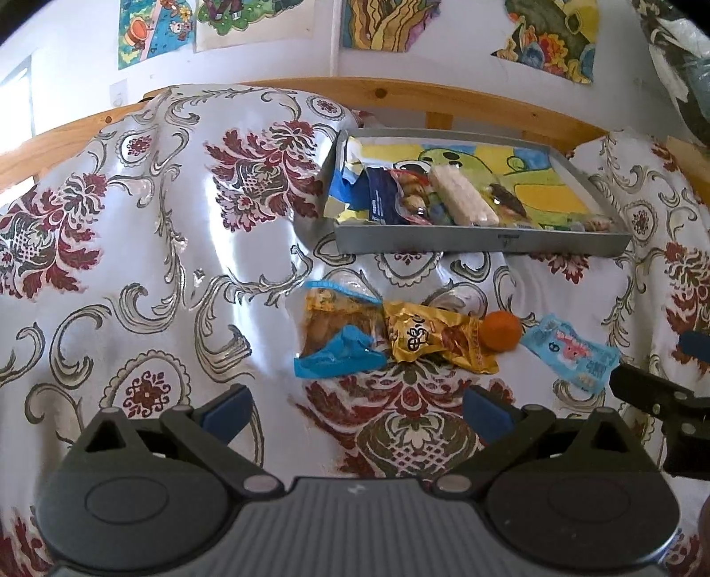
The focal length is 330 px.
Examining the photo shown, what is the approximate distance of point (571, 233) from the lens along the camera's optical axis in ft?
0.907

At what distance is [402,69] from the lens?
0.497m

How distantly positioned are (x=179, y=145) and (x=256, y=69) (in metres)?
0.362

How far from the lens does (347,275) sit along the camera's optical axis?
0.971ft

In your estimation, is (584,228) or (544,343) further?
(584,228)

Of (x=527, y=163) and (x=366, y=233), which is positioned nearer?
(x=366, y=233)

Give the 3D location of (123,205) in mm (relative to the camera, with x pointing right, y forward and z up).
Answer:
(-248, 271, 108)

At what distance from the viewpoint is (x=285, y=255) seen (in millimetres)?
293

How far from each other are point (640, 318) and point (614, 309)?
37mm

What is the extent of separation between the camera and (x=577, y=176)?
0.379 meters

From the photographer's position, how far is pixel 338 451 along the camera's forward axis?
0.547 ft

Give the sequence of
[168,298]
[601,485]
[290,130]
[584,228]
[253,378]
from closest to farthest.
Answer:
[601,485]
[253,378]
[168,298]
[584,228]
[290,130]

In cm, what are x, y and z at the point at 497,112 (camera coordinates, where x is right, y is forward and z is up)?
(24.7, 46.9, 34.7)

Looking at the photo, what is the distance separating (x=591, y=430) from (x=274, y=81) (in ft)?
2.057

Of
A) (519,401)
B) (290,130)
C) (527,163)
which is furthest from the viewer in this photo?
(527,163)

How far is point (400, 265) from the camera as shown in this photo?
11.75 inches

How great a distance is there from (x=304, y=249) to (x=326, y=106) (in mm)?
271

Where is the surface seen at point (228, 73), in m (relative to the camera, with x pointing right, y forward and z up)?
(-0.265, 0.509, 0.480)

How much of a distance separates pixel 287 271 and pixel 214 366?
0.114m

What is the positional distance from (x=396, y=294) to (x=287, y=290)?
9.6 centimetres

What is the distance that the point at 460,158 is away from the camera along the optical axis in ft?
1.426

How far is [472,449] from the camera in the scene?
18.4 centimetres
